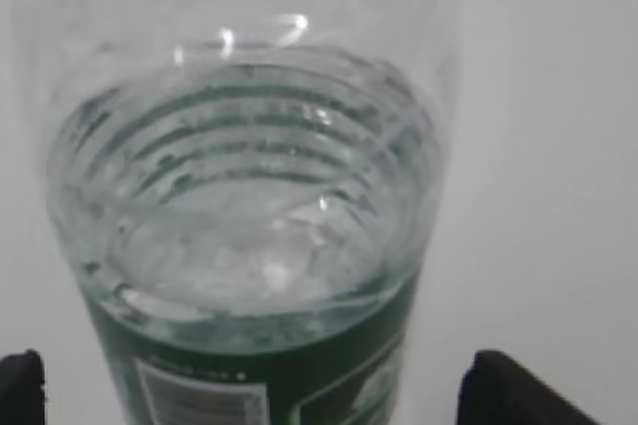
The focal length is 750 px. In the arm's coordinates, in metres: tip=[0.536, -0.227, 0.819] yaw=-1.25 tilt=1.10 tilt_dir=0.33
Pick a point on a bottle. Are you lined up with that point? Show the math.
Bottle: at (242, 234)
Going straight down, the gripper lands at: (245, 381)
Offset right in the image ≈ 0.000 m
Offset up in the image ≈ 0.082 m
Image right, in the arm's axes = (cos(yaw), sin(yaw)) = (cos(-1.25), sin(-1.25)) = (0.315, -0.949)
Image up, in the arm's axes = (-sin(yaw), cos(yaw)) = (0.949, 0.315)
Move = offset right * image right + offset up * image up = 0.000 * (0.315, -0.949) + 0.082 * (0.949, 0.315) = (0.078, 0.026) m
Target = tip + move = (0.536, -0.227) + (0.078, 0.026) = (0.614, -0.201) m
Distance to move = sqrt(0.078^2 + 0.026^2) = 0.082 m
Lined up (within 0.02 m)? 0.082 >= 0.02, so no
